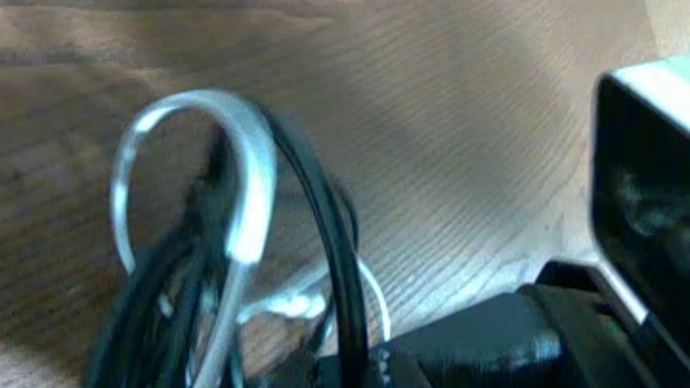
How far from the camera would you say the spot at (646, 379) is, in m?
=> 0.129 metres
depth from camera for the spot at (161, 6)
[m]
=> 0.218 metres
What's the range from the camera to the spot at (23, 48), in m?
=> 0.179 metres
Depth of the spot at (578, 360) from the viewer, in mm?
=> 129 millimetres
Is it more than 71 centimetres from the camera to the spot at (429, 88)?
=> No
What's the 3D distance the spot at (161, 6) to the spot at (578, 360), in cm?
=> 17.6 centimetres
